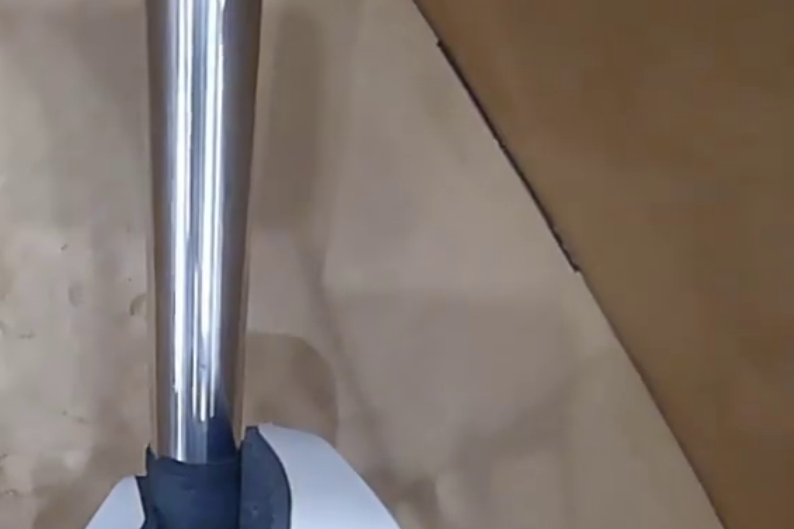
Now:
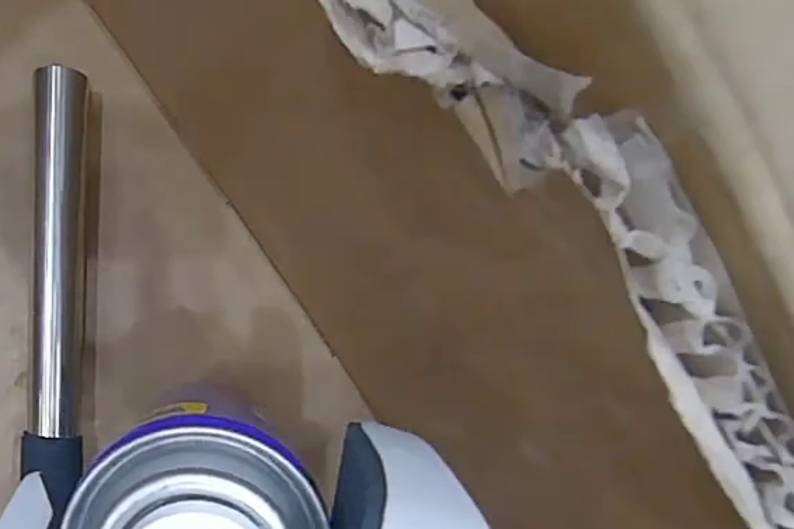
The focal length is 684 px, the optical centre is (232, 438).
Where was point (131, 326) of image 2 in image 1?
[293, 230]
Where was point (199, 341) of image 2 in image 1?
[389, 253]
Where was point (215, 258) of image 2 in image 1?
[417, 131]
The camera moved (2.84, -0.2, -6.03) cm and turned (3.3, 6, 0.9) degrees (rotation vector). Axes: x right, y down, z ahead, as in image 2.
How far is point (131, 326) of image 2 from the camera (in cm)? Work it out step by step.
Match in image 1: (293, 230)
Lens distortion: small
With the camera's turn undone = (293, 230) rotated by (-3.3, -6, -0.9) degrees = (218, 273)
Parallax in x = 218 - 131 = 87 px
Pixels from centre = 218 - 232 = -14 px
Depth = (focal length × move right - pixels from centre × move ahead) / parallax = (684 × 2.84 - (-14) × (-6.03)) / 87 = (1942.56 - 84.42) / 87 = 1858.14 / 87 = 21.4 cm
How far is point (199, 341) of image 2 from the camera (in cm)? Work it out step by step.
Match in image 1: (389, 253)
Lens distortion: small
With the camera's turn undone = (389, 253) rotated by (-3.3, -6, -0.9) degrees = (311, 296)
Parallax in x = 311 - 199 = 112 px
Pixels from centre = 311 - 232 = 79 px
Depth = (focal length × move right - pixels from centre × move ahead) / parallax = (684 × 2.84 - 79 × (-6.03)) / 112 = (1942.56 - (-476.37)) / 112 = 2418.93 / 112 = 21.6 cm
